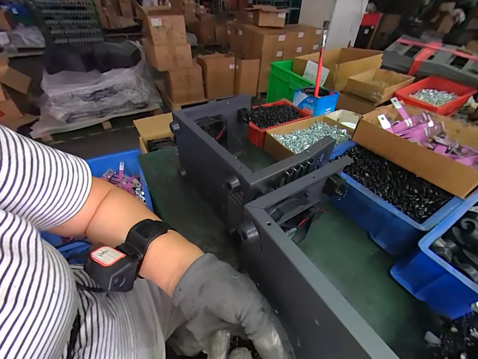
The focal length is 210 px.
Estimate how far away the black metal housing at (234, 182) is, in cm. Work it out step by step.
Edge pixels: (223, 220), (334, 141)
Real size ≈ 25.6 cm
Apparent size = √((334 - 223)² + (220 - 141)²) = 136 px
Distance = focal length · real size / apparent size = 210 · 25.6 / 136 = 39.5 cm
